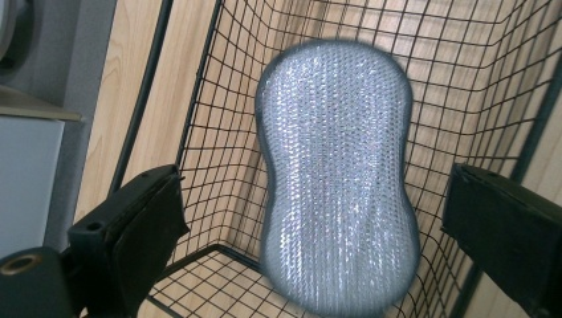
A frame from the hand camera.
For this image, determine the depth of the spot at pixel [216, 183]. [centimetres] Looks like 24.4 centimetres.
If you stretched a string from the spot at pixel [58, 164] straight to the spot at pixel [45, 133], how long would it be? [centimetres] Close to 14.4 centimetres.
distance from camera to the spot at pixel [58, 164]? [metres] Maybe 1.168 metres.
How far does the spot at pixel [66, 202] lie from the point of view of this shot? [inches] The depth is 48.8 inches.
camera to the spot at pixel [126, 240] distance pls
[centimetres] It's about 6.1 centimetres away.
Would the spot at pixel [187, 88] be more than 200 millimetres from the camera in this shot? yep
